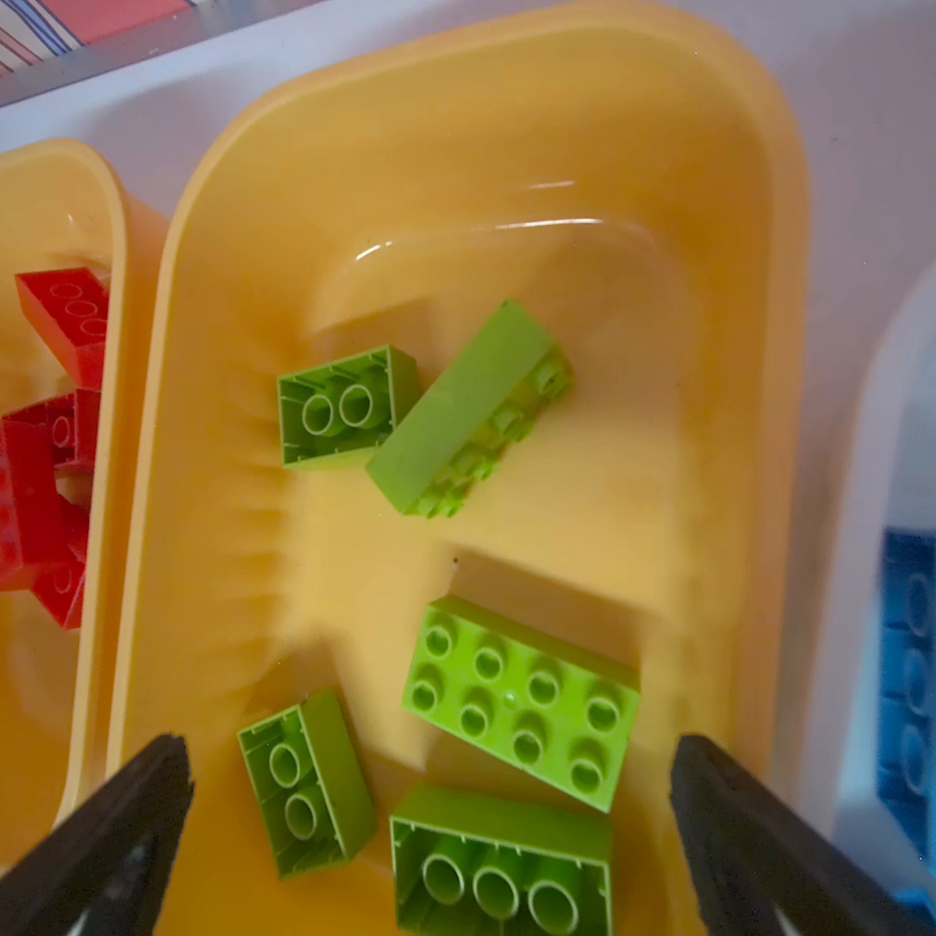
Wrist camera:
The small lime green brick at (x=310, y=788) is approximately 38 mm in width.
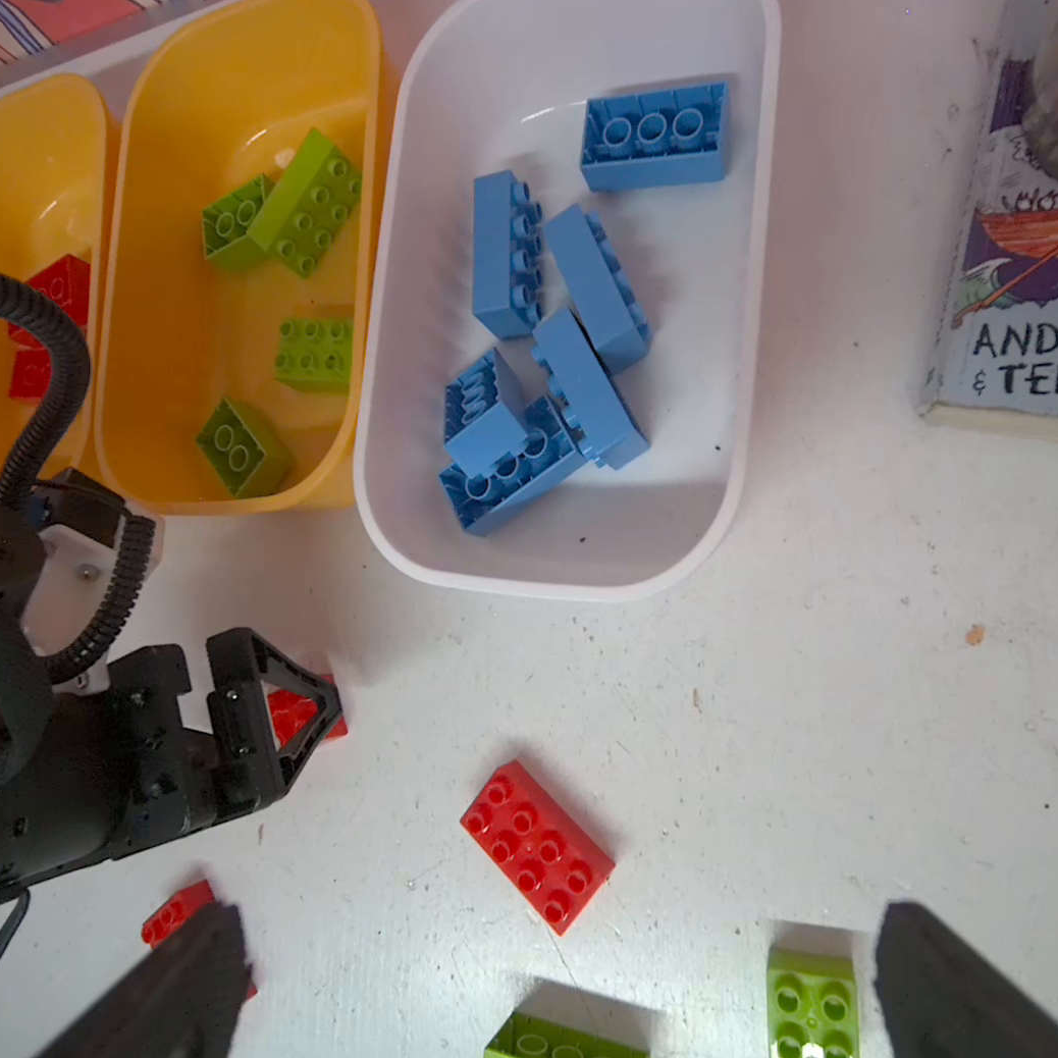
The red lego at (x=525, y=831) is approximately 36 mm in width.
